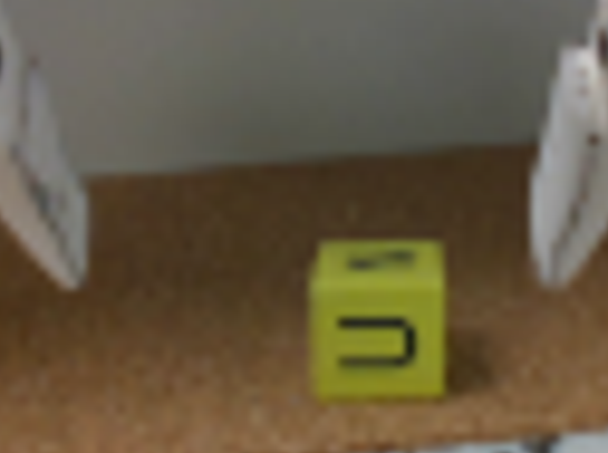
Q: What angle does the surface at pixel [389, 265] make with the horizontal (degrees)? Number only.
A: 3
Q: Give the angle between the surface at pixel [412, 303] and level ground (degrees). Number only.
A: 89
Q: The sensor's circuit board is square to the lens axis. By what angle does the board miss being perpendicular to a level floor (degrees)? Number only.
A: 18
